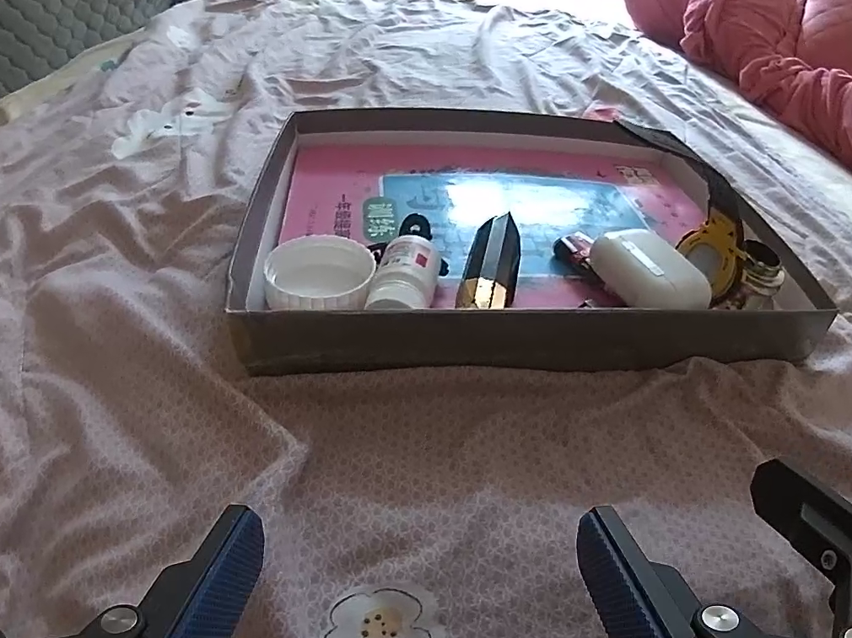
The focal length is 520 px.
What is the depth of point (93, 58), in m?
0.588
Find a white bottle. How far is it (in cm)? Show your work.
Location: (407, 275)
Edge pixels: (378, 268), (436, 283)
Apparent span = √((436 − 378)² + (283 − 268)²) = 60 px
True span ≈ 2.5 cm
Depth = focal length × true span ÷ apparent span = 520 × 2.5 ÷ 60 = 21.7 cm
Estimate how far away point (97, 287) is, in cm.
22.4
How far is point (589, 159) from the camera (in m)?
0.366
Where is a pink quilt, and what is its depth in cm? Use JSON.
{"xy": [754, 16], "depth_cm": 64.4}
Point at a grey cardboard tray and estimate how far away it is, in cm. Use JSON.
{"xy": [576, 340], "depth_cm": 20.7}
